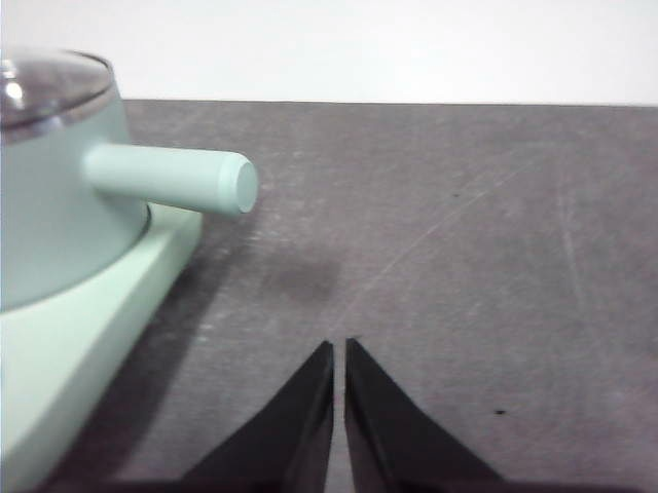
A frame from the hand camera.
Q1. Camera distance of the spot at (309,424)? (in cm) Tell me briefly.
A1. From the viewpoint of this photo, the spot at (309,424) is 8.1cm away.

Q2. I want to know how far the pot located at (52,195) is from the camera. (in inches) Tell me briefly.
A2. From where the picture was taken, the pot located at (52,195) is about 8.8in away.

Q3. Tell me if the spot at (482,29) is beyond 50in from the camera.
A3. No.

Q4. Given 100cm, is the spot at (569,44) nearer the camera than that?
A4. Yes.

